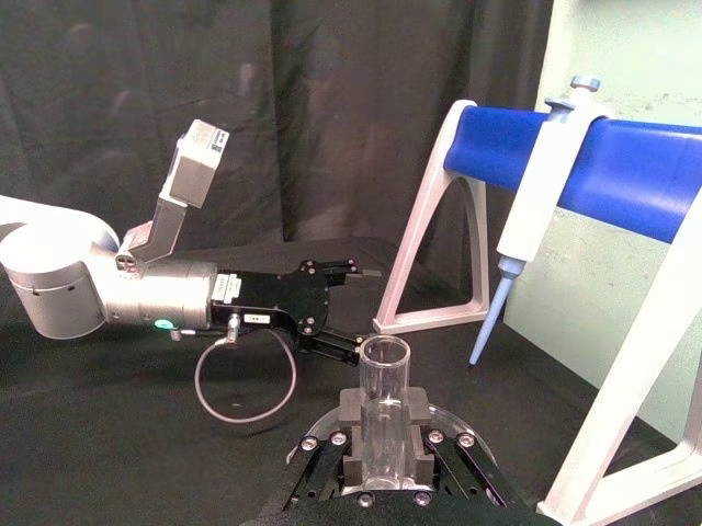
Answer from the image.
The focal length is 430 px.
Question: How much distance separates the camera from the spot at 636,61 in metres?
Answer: 0.656

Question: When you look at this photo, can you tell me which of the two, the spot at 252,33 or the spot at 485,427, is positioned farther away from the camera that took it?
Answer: spot at 252,33

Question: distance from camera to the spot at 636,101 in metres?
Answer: 0.664

